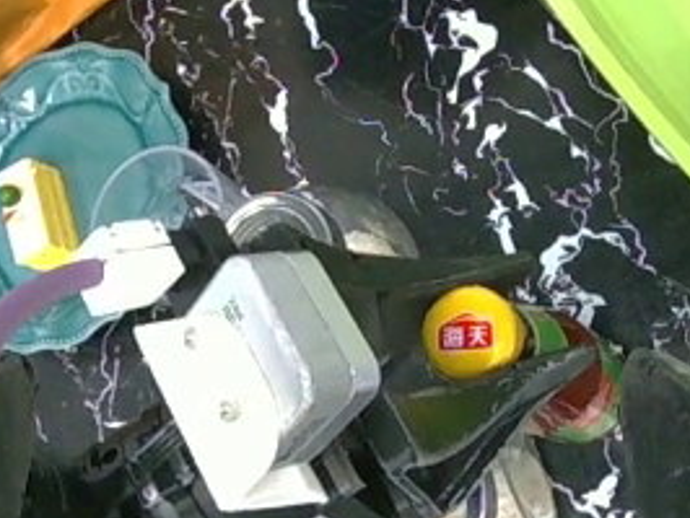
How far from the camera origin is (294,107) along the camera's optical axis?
617 mm

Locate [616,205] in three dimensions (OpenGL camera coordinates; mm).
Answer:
(139, 27, -522)

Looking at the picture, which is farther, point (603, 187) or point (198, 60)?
point (198, 60)

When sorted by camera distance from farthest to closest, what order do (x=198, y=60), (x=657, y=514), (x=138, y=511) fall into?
(x=198, y=60), (x=138, y=511), (x=657, y=514)

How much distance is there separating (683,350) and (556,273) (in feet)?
0.245

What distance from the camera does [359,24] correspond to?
2.008 feet

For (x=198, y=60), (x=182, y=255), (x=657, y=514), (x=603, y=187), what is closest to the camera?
(x=657, y=514)

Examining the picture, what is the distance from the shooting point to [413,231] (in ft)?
1.857

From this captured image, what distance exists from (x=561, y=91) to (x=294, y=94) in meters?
0.165

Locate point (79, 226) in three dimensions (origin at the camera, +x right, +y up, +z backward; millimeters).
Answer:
(-170, 21, -651)

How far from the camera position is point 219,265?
240 mm

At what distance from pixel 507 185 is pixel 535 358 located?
221mm

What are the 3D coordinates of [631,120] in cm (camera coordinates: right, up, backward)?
(14.9, 7.2, -52.8)

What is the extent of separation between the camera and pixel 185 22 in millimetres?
669

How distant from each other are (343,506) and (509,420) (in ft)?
0.252

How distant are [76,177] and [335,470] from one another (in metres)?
0.440

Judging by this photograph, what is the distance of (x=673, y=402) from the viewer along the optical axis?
0.418 ft

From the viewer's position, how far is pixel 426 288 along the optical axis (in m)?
0.339

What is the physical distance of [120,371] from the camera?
0.627 m

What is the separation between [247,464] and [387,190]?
359 millimetres

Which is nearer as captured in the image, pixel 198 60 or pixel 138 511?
pixel 138 511

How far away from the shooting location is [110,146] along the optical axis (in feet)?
2.164

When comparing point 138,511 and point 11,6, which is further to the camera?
point 11,6
